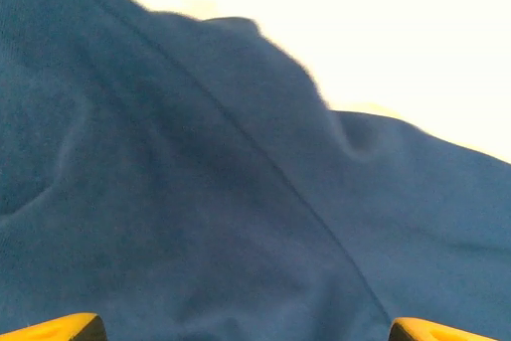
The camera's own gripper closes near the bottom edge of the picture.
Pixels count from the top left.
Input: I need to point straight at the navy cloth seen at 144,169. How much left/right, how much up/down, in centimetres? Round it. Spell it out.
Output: Left four centimetres, up one centimetre.
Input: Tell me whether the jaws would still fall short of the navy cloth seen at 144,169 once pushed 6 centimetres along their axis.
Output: Yes.
